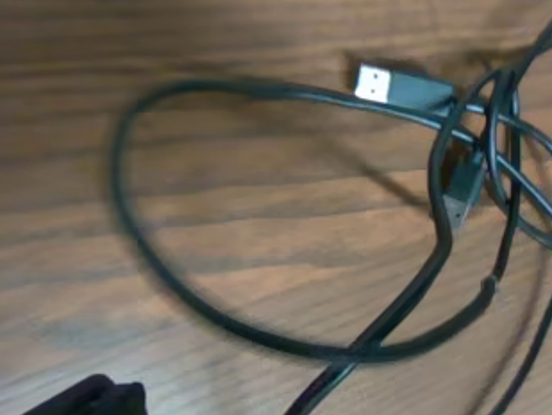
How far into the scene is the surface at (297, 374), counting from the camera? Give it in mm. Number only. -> 216
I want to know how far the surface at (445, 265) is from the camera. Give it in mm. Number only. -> 244
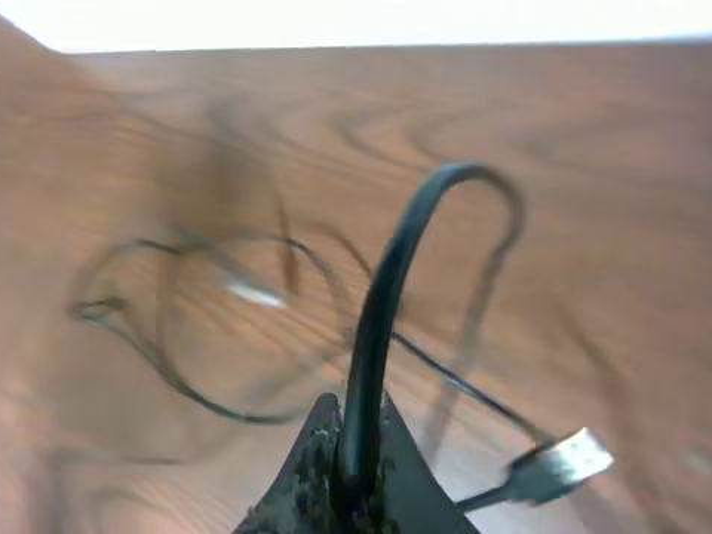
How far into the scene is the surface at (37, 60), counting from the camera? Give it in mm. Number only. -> 868
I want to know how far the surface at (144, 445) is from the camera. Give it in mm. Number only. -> 500
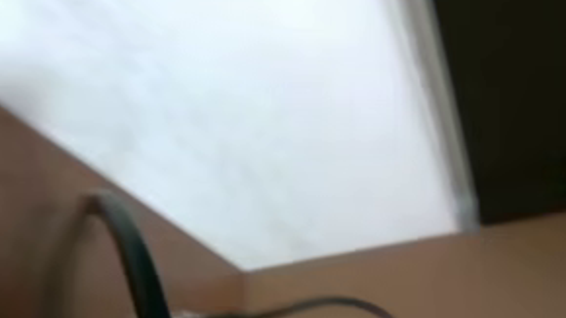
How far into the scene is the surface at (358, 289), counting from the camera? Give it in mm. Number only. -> 1033
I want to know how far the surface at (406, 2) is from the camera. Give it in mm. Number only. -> 530
